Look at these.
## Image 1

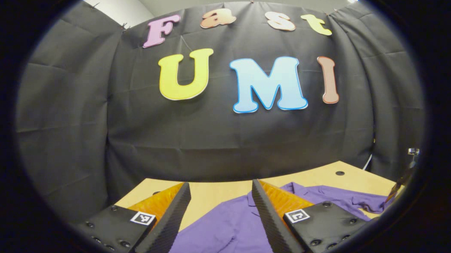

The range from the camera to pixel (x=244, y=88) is 71.0 cm.
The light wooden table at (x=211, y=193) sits 56.4 cm from the camera.
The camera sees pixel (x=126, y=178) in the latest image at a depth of 77.4 cm.
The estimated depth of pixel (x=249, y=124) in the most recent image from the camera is 71.0 cm.
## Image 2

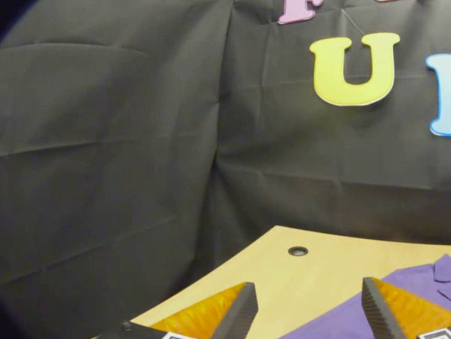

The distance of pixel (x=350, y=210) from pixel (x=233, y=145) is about 61.5 cm.
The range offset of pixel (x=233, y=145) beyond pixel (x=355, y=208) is 37.2 cm.
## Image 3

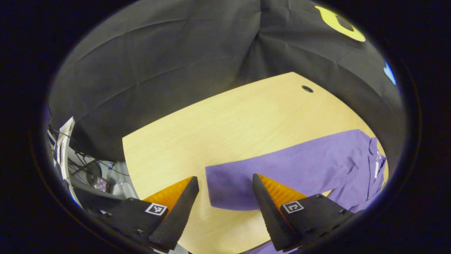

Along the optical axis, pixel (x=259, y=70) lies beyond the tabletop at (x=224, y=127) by 57.6 cm.
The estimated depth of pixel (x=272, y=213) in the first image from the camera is 7.6 cm.
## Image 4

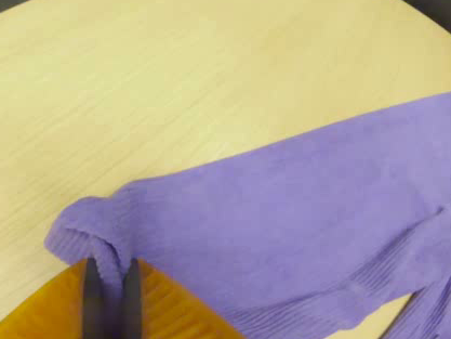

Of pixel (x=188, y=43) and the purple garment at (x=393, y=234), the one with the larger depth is pixel (x=188, y=43).
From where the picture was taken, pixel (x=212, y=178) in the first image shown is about 73.5 cm away.
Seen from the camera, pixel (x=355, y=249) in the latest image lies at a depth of 20.4 cm.
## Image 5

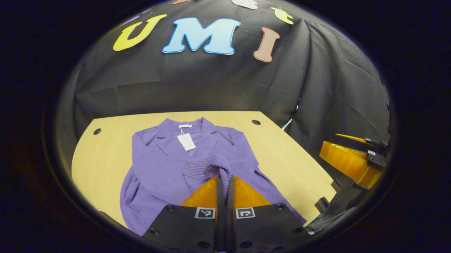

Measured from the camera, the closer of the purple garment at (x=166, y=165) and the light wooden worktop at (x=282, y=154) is the purple garment.
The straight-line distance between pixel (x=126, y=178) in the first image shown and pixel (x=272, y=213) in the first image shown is 111.0 cm.
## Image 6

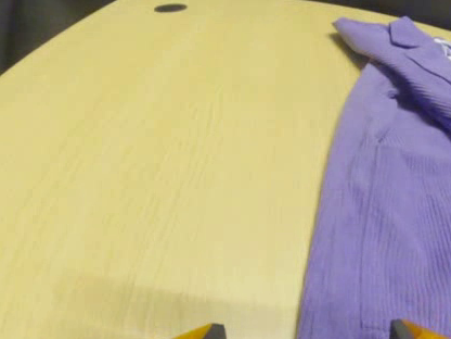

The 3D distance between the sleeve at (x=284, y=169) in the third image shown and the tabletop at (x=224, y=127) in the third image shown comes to 16.2 cm.
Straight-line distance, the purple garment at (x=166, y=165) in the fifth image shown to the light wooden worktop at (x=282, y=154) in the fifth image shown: 49.1 cm.
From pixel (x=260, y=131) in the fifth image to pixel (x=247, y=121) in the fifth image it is 11.6 cm.
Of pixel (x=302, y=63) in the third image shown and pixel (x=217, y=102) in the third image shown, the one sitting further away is pixel (x=302, y=63) in the third image shown.
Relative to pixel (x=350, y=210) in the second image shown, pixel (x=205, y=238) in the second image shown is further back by 42.2 cm.
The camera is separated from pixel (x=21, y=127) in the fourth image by 19.0 cm.
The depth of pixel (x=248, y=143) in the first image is 71.3 cm.
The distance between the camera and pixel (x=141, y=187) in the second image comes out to 94.6 cm.
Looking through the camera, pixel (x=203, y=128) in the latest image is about 31.4 cm away.
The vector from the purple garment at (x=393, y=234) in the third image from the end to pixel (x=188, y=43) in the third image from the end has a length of 22.9 cm.
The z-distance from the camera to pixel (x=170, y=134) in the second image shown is 100.7 cm.
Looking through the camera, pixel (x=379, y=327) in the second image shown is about 7.2 cm away.
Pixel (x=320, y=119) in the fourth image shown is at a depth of 25.7 cm.
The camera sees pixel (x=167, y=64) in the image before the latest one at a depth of 46.6 cm.
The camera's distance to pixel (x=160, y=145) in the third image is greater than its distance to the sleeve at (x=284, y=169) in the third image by 4.6 cm.
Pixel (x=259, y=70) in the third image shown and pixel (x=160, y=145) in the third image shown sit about 93.4 cm from each other.
